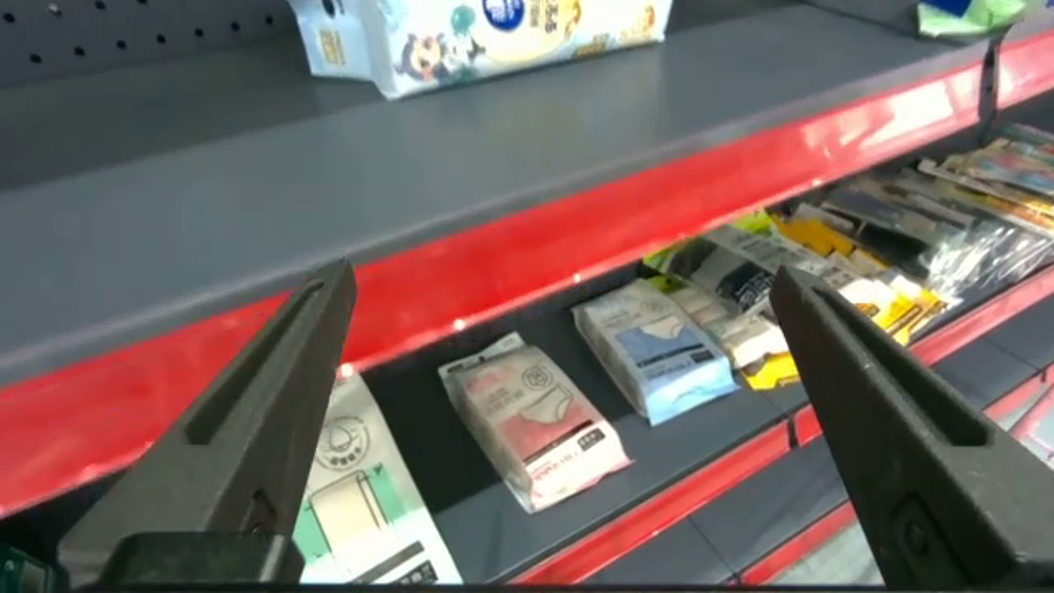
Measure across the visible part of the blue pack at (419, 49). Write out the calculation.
True size: about 20.1 cm
Edges: (305, 49), (613, 49)
Size in the image = 613 - 305 = 308 px
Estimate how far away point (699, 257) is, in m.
0.74
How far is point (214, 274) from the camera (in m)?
0.22
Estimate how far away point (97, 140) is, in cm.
31.6
